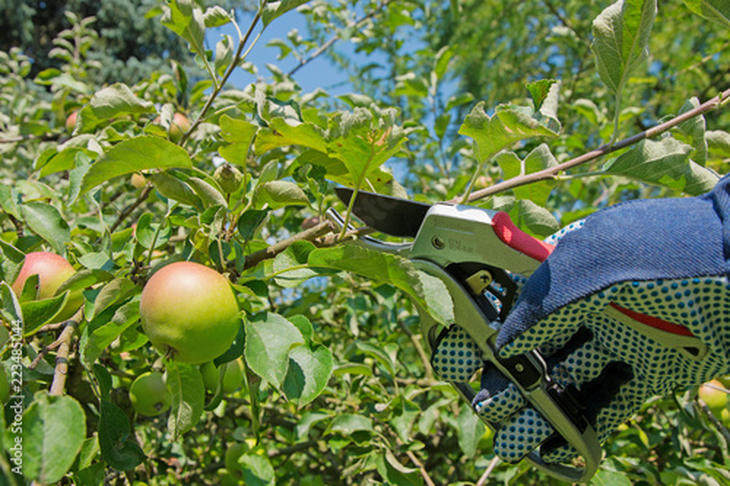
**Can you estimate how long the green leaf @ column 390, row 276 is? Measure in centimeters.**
7.3

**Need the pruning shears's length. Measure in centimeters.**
21.8

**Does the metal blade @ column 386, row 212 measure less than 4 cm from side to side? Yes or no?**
Yes.

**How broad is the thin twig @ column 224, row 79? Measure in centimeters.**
0.5

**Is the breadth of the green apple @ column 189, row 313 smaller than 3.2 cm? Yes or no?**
No.

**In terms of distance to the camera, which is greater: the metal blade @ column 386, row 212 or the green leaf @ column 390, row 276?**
metal blade

